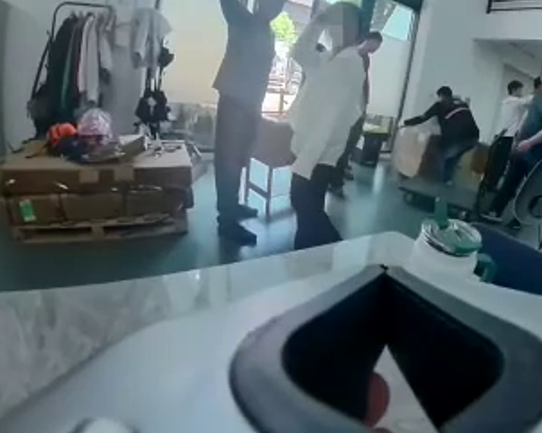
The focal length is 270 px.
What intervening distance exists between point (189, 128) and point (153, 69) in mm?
1067

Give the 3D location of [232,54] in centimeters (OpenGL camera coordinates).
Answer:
(-29.3, 94.3, -152.4)

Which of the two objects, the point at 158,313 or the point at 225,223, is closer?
the point at 158,313

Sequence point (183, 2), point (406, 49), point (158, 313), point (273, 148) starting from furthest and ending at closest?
point (406, 49), point (183, 2), point (273, 148), point (158, 313)

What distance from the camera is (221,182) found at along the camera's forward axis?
1911mm

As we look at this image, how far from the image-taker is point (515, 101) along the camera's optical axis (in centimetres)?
209.8

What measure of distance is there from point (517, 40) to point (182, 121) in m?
4.775

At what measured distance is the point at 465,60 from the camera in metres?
2.979

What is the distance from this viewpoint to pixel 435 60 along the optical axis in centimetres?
290.4

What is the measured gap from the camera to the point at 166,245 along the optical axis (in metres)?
1.907

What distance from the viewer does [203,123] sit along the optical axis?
3.259 meters

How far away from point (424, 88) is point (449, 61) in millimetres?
678

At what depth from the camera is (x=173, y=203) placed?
1.930 meters

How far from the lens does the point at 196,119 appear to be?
3220 millimetres

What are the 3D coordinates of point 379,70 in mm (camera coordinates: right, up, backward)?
(1403, 1987, -3161)

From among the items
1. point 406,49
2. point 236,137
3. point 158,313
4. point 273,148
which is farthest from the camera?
point 406,49

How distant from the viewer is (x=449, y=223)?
352 mm

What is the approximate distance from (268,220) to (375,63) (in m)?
2.625

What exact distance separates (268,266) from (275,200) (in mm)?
1916

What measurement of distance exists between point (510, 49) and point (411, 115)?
9.113 feet

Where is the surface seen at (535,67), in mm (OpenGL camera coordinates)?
(5319, 2871, -3179)

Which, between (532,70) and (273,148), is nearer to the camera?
(273,148)
